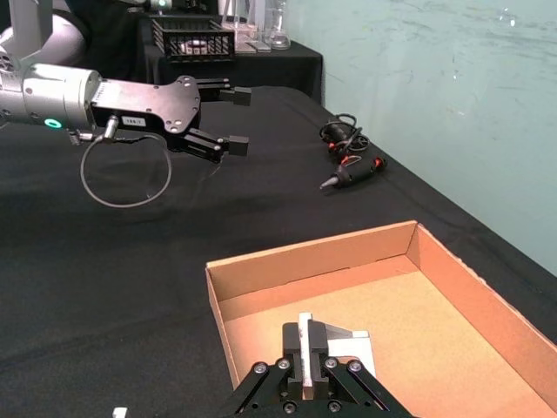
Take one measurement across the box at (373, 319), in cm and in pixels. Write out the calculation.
Actual size ~ 21.7 cm
Edge pixels: (216, 319), (525, 319)
Size in the image = 525 - 216 = 309 px
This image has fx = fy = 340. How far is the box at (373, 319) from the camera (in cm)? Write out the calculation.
Depth = focal length * actual size / size in the image = 340 * 21.7 / 309 = 23.9 cm
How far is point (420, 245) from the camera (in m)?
0.324
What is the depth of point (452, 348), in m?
0.261
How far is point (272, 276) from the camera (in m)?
0.292
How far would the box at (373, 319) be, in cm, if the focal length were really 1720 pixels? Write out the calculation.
Depth = focal length * actual size / size in the image = 1720 * 21.7 / 309 = 120.8 cm
